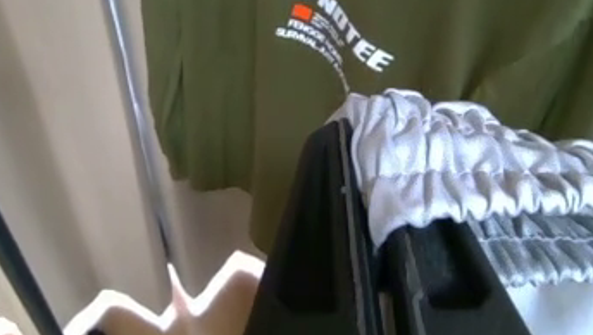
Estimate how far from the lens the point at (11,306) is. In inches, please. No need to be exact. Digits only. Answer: 39
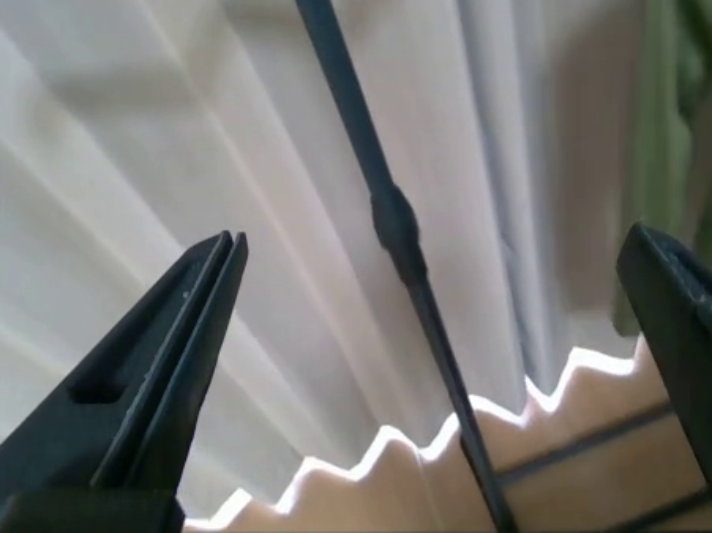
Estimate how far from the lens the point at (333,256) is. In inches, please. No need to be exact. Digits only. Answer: 28
